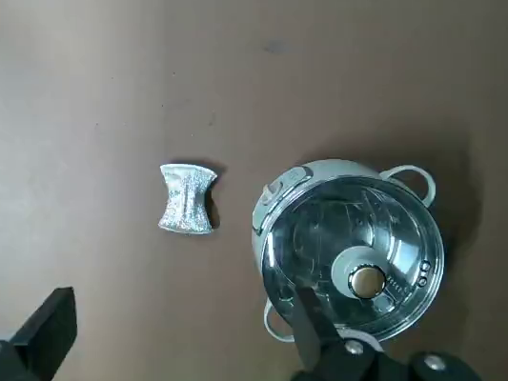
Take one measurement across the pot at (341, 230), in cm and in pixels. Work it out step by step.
True size ~ 24.0 cm
Edges: (254, 251), (442, 249)
Apparent size = sqrt((442 - 254)**2 + (251 - 249)**2) = 188 px
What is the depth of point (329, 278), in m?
0.557
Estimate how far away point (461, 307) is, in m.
0.623
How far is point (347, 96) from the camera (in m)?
0.585
